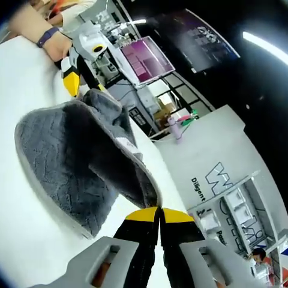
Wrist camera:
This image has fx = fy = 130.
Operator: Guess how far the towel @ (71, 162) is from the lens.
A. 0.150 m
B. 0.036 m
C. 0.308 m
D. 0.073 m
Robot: A.
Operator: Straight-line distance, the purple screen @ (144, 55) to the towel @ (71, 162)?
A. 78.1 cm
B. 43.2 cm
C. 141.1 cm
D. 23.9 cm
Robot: A.
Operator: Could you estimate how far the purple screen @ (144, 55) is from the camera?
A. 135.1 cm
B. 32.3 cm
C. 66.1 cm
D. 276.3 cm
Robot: C.
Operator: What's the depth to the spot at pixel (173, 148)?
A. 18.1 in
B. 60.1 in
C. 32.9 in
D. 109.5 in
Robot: D.
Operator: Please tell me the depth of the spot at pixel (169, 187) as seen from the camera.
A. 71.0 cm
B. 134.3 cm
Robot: A.
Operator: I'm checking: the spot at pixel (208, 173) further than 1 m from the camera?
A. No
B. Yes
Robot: B.
